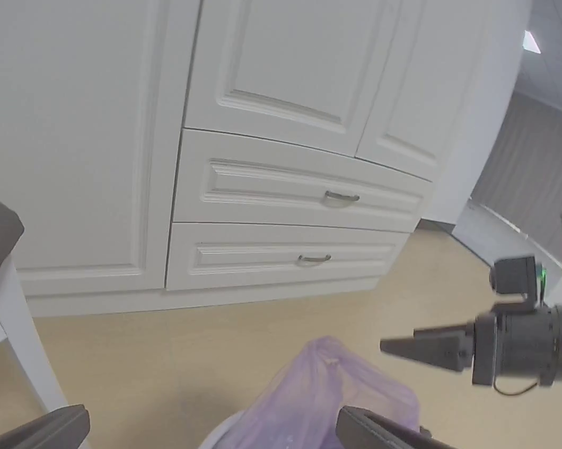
The distance from the camera to the spot at pixel (144, 413) is 37.9 centimeters.
Of the spot at pixel (226, 99) and the spot at pixel (62, 68), the camera is closer to the spot at pixel (62, 68).
The spot at pixel (214, 24) is at a depth of 38.5 centimeters.
For the spot at pixel (336, 82) versus the spot at pixel (436, 307), closer to the camera is the spot at pixel (336, 82).
In camera coordinates, the spot at pixel (310, 56) has a depth of 49.0 centimeters.
